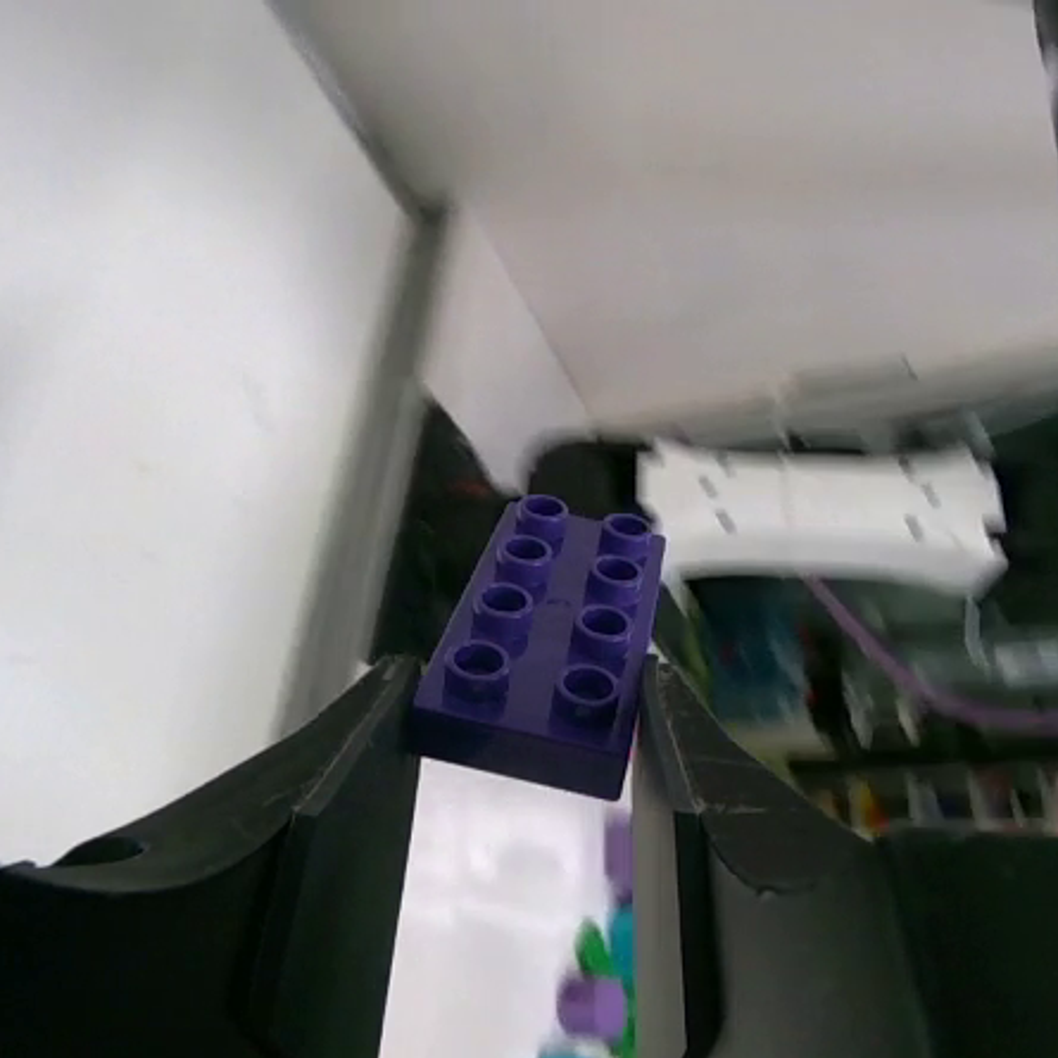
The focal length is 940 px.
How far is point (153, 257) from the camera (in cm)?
40.6
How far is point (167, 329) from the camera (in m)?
0.410
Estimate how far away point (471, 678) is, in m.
0.131
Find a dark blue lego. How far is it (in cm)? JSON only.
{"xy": [529, 688], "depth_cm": 13.7}
